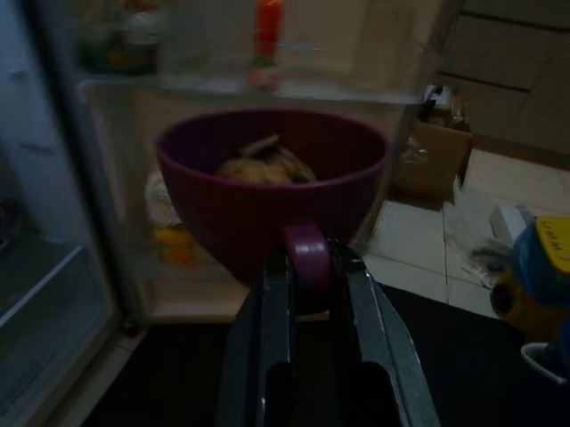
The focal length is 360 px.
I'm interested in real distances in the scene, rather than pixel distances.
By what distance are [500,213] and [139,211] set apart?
1.22m

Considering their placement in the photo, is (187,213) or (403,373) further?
(187,213)

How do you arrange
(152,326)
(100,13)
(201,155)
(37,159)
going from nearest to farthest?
(201,155), (100,13), (37,159), (152,326)

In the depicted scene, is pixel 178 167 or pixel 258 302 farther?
pixel 178 167

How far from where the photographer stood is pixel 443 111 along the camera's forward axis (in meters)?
1.24

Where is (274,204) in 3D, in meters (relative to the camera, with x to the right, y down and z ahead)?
(-0.003, -0.001, 0.105)

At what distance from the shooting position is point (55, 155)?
1.759 ft

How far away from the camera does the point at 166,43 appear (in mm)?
360

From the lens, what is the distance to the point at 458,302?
104.7 centimetres

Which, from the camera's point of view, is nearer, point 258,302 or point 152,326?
point 258,302

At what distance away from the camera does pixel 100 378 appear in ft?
2.54

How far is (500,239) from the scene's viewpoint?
122.9 centimetres

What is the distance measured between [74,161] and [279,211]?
535 mm

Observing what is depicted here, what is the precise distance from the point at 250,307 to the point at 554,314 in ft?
3.56

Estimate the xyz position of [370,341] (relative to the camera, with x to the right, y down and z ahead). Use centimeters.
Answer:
(1.6, 2.6, 7.0)

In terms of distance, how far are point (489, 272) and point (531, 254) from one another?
0.24 m

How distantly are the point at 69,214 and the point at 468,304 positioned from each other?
3.370ft

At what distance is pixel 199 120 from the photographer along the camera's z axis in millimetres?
172

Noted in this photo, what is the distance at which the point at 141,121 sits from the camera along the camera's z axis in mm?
489

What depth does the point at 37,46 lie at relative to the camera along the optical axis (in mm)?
423

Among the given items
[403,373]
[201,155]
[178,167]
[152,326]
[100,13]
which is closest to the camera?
[403,373]

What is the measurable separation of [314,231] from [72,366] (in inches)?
31.92

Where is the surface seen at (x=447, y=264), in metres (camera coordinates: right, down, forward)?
(0.516, 0.179, 1.158)
